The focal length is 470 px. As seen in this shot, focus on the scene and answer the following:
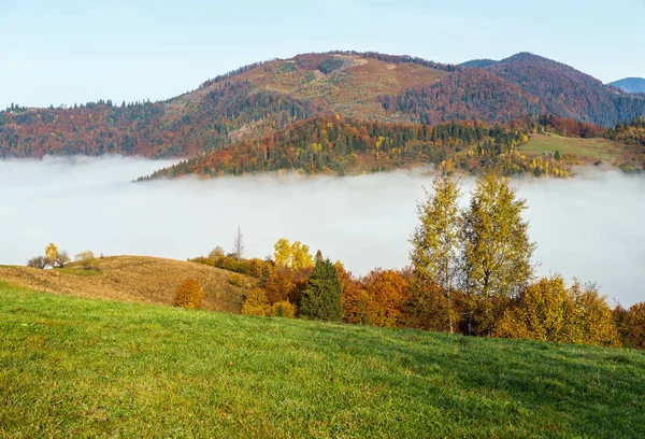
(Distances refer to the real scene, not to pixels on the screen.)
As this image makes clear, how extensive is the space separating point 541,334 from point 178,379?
3304 centimetres

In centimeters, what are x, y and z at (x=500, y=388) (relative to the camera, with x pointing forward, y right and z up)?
(1449, 544, -517)

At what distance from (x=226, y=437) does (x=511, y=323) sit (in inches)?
1262

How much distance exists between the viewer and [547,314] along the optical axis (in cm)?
3947

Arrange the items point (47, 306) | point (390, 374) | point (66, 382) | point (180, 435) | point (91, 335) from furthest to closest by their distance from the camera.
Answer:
point (47, 306) > point (91, 335) > point (390, 374) > point (66, 382) > point (180, 435)

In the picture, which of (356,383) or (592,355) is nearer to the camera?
(356,383)

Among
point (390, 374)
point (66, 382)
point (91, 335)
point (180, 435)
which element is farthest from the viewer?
point (91, 335)

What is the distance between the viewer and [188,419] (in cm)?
1123

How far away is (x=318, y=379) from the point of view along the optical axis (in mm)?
14492

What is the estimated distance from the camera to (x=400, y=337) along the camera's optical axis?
2412 cm

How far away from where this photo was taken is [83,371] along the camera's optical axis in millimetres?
13688

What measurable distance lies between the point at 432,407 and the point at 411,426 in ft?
4.43

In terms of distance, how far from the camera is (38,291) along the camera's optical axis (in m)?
35.2

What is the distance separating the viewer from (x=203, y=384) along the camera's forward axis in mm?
13484

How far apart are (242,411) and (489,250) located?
91.7ft

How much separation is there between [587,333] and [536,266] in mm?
9936

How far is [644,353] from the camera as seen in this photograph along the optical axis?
73.8ft

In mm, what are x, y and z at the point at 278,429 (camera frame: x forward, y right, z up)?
(10781, -990, -4778)

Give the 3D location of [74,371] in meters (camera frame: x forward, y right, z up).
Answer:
(13.70, -7.16, -4.40)

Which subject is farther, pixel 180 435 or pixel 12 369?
pixel 12 369

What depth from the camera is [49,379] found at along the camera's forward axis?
1279cm

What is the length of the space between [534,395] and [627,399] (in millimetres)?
2697

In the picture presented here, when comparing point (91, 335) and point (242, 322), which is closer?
point (91, 335)
